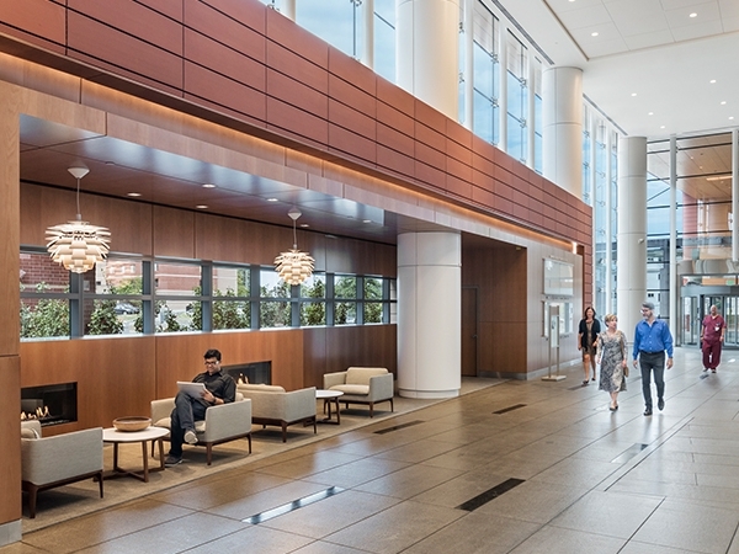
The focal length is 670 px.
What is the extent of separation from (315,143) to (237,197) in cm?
124

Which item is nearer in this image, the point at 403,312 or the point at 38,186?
the point at 38,186

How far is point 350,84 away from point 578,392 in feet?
25.5

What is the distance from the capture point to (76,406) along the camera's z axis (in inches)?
322

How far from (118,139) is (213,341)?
198 inches

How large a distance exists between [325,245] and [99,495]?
7.83 m

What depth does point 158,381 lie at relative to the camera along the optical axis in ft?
30.3

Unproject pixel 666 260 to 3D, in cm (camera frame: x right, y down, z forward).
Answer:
(1245, -70, 2811)

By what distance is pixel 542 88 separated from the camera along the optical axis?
1975 cm

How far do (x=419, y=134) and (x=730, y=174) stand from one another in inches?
799

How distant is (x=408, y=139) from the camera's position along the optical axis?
1053 centimetres

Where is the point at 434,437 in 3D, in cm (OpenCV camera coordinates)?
(84, 208, 867)

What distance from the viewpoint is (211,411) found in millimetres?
7160

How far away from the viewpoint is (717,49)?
60.3 ft

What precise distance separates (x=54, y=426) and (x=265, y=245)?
15.1ft

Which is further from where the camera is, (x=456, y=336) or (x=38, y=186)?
(x=456, y=336)

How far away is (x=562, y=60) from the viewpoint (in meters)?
19.1

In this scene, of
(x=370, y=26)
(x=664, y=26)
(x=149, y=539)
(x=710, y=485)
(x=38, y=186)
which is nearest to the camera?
(x=149, y=539)

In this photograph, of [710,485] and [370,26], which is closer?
[710,485]

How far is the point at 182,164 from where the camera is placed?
6.56 meters

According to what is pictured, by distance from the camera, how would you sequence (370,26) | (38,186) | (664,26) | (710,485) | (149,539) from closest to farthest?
(149,539), (710,485), (38,186), (370,26), (664,26)

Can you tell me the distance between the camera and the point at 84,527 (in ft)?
16.9

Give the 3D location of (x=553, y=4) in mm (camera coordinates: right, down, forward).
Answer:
(4298, -6368, 15672)
